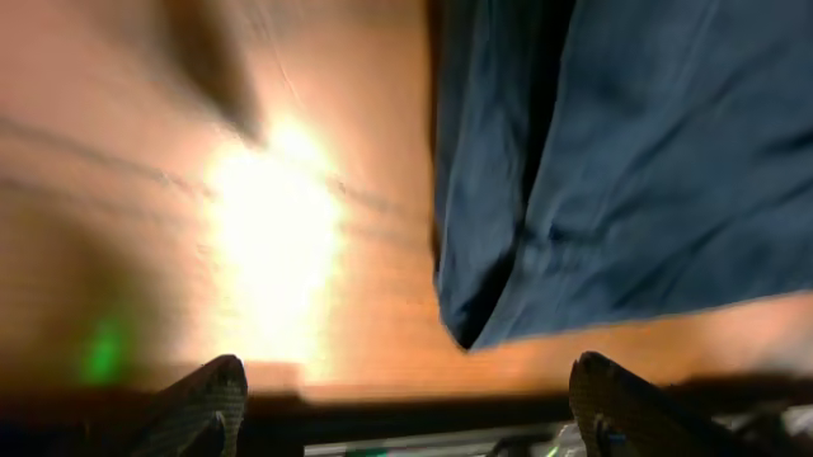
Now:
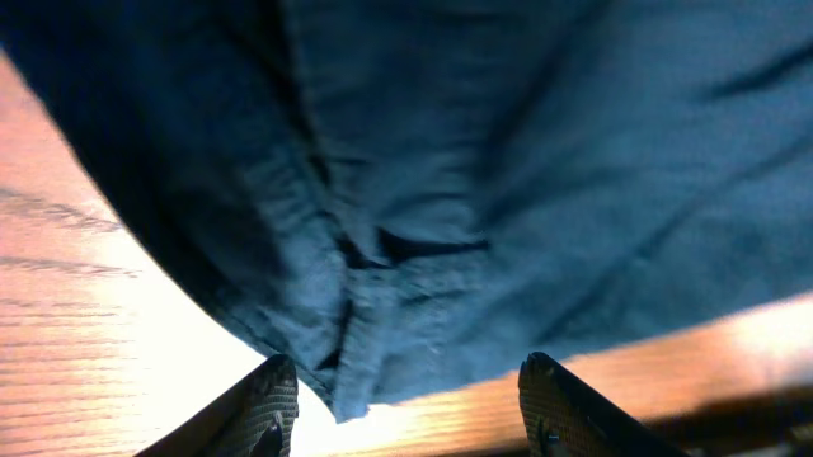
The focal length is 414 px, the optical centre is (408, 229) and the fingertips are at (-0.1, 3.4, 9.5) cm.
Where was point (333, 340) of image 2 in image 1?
[478, 290]
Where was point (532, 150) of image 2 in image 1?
[648, 177]
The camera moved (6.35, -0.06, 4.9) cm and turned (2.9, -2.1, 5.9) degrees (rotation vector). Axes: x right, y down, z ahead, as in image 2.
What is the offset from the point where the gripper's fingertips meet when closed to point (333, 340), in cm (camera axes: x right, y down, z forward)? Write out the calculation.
In image 1: (478, 290)
Lens distortion: small
Corrected for the turn = (478, 290) rotated by (-2.9, 2.1, -5.9) degrees = (501, 304)
Parallax in x = 501 - 333 = 168 px
Pixels from centre = 501 - 408 = 93 px
Depth = (focal length * move right - pixels from centre * move ahead) / parallax = (414 * 6.35 - 93 * 4.9) / 168 = (2628.9 - 455.7) / 168 = 2173.2 / 168 = 12.9 cm
Right of the camera = (x - centre x) * depth / focal length = (333 - 408) * 12.9 / 414 = -2.3 cm
Down from the camera = (y - centre y) * depth / focal length = (340 - 229) * 12.9 / 414 = 3.5 cm
From the fingertips = (right, down, depth) - fingertips = (-2.3, 3.5, 12.9) - (-0.1, 3.4, 9.5) = (-2.2, 0.1, 3.4) cm
Between the fingers? no
